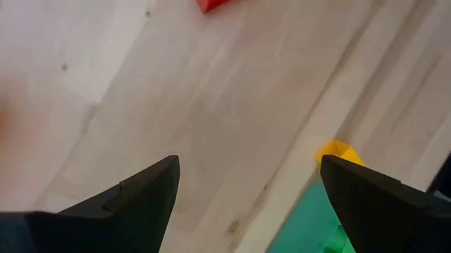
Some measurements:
Would the hand remain short of the yellow block following a 100 mm forward move along its axis? Format: JSON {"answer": true}
The yellow block sits on which side of the fingers, left or right? Format: JSON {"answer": "right"}
